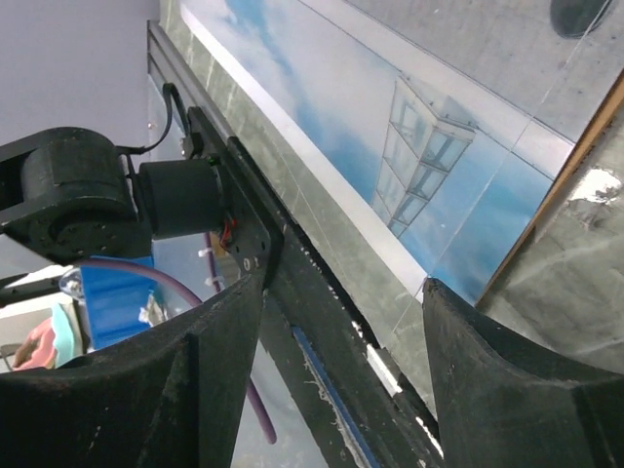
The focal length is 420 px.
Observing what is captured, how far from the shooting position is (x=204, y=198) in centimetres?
34.2

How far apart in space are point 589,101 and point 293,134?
0.581 feet

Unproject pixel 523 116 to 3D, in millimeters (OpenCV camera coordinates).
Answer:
(65, -36, 124)

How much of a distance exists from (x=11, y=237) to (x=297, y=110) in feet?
0.641

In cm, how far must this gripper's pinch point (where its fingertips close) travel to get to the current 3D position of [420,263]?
4.7

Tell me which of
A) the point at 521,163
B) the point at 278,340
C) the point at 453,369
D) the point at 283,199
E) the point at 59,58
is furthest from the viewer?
the point at 59,58

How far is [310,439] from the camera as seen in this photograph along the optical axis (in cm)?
31.0

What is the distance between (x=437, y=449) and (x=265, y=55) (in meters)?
0.246

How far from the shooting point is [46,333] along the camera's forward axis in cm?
279.0

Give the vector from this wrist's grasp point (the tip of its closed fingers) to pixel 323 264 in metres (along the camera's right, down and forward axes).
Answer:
(-0.003, 0.001, 0.116)

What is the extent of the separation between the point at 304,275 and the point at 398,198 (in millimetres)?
113

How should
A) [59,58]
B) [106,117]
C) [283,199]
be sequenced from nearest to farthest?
[283,199]
[59,58]
[106,117]

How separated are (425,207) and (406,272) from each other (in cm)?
3.6

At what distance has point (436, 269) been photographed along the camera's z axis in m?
0.169

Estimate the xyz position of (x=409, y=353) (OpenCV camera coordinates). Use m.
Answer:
(0.047, 0.058, 0.201)

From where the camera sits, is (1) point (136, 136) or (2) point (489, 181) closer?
(2) point (489, 181)

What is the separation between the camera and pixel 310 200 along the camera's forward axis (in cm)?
26.0

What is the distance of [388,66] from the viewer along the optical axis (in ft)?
0.570

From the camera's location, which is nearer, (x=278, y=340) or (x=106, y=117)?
(x=278, y=340)

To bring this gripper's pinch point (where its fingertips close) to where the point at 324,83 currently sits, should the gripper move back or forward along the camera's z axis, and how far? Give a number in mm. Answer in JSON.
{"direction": "forward", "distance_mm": 71}

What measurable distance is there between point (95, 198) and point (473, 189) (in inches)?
9.32

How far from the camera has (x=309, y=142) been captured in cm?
24.5

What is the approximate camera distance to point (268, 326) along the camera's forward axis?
0.342 m

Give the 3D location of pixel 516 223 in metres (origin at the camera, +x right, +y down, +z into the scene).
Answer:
(0.067, -0.003, 0.132)

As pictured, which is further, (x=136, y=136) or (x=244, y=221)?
(x=136, y=136)

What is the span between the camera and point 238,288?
131 mm

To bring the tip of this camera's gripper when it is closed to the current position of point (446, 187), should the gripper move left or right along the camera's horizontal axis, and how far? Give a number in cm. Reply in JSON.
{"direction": "right", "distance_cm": 4.0}
